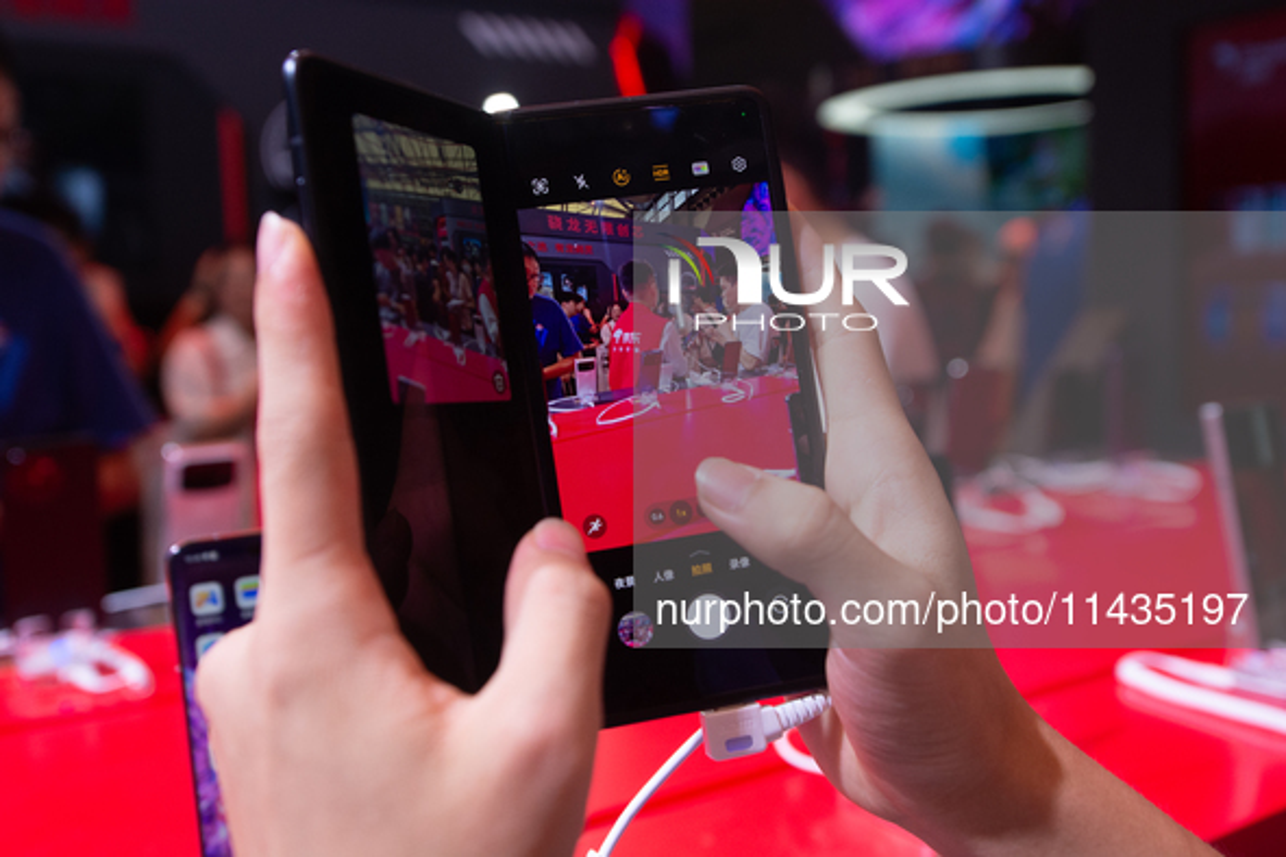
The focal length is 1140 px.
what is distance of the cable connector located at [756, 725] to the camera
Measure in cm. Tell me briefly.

Estimated at 28.4 cm.

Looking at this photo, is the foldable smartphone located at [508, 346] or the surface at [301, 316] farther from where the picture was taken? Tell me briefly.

The foldable smartphone located at [508, 346], I'd say.

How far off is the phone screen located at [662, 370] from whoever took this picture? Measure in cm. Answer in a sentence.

It's roughly 28.0 cm from the lens.

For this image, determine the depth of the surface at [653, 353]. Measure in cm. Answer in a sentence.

It's about 27.9 cm away.

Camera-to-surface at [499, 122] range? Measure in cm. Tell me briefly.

27.4 cm from the camera.

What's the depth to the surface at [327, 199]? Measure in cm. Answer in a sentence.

The depth is 21.7 cm.

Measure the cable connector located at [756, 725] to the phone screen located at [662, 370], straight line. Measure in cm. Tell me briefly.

About 9.2 cm.

